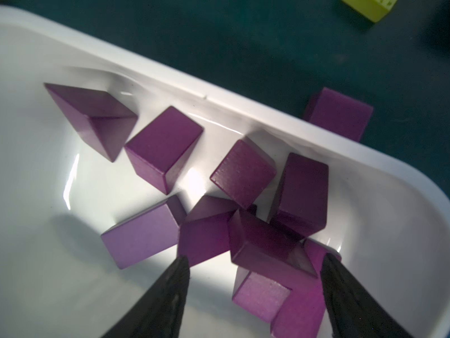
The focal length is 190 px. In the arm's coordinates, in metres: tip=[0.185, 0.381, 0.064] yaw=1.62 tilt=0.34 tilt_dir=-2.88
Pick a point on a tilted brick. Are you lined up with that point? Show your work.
Tilted brick: at (272, 246)
Going straight down, the gripper lands at: (251, 263)
Gap right in the picture ≈ 0.011 m
Gap up in the picture ≈ 0.005 m
Picture right, in the arm's axes = (cos(yaw), sin(yaw)) = (cos(1.62), sin(1.62)) = (-0.049, 0.999)
Picture up, in the arm's axes = (-sin(yaw), cos(yaw)) = (-0.999, -0.049)
Move = gap right × picture right + gap up × picture up = 0.011 × (-0.049, 0.999) + 0.005 × (-0.999, -0.049) = (-0.006, 0.011) m
Target = tip + move = (0.185, 0.381) + (-0.006, 0.011) = (0.179, 0.392) m
Length of the move = √((-0.006)² + 0.011²) = 0.013 m
Lined up (within 0.02 m)? 0.013 < 0.02, so yes
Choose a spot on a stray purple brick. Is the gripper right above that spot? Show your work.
Stray purple brick: at (339, 114)
Going straight down, the gripper lands at: (251, 263)
Gap right in the picture ≈ 0.046 m
Gap up in the picture ≈ 0.074 m
Picture right, in the arm's axes = (cos(yaw), sin(yaw)) = (cos(1.62), sin(1.62)) = (-0.049, 0.999)
Picture up, in the arm's axes = (-sin(yaw), cos(yaw)) = (-0.999, -0.049)
Move = gap right × picture right + gap up × picture up = 0.046 × (-0.049, 0.999) + 0.074 × (-0.999, -0.049) = (-0.076, 0.042) m
Target = tip + move = (0.185, 0.381) + (-0.076, 0.042) = (0.109, 0.423) m
Length of the move = √((-0.076)² + 0.042²) = 0.087 m
Lined up (within 0.02 m)? 0.087 ≥ 0.02, so no
